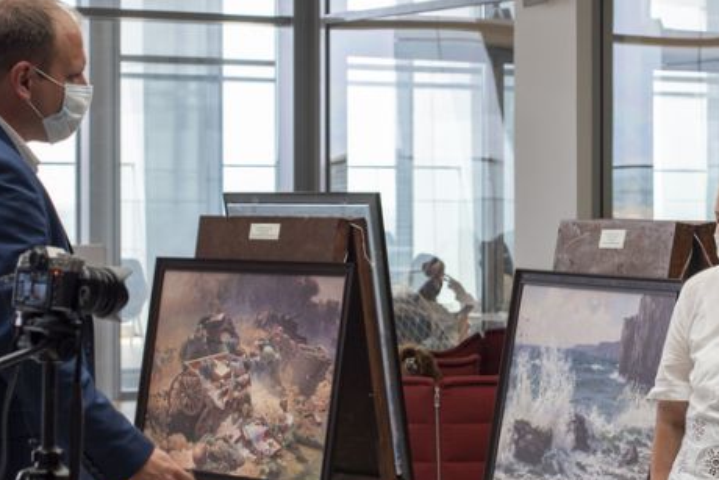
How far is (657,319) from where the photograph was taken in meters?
3.88

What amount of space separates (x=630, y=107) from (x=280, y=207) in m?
2.90

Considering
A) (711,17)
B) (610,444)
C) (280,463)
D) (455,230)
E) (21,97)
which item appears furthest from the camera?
(455,230)

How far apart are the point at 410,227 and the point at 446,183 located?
386mm

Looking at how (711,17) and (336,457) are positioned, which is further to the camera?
(711,17)

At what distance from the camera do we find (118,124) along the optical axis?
34.2 feet

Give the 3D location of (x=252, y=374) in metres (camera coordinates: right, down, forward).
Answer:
(-0.31, 0.40, 5.10)

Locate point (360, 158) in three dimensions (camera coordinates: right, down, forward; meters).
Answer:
(0.01, -0.48, 10.25)

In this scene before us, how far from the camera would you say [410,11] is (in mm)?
9849

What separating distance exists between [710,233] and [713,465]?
2.95 ft

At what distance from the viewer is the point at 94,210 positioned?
1035 centimetres

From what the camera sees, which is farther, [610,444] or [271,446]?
[271,446]

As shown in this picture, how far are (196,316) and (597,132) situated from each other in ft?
11.6

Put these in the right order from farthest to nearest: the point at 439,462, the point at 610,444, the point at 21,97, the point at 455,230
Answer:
1. the point at 455,230
2. the point at 439,462
3. the point at 610,444
4. the point at 21,97

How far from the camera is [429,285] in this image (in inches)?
368

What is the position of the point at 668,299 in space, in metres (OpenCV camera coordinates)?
(0.70, 0.13, 3.85)

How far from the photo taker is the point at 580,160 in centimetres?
830

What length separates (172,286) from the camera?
17.6 feet

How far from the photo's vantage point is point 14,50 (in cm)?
326

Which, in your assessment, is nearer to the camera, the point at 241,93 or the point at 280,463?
the point at 280,463

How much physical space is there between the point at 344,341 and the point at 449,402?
3.74 ft

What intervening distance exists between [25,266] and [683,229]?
1856mm

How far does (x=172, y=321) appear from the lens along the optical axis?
534 centimetres
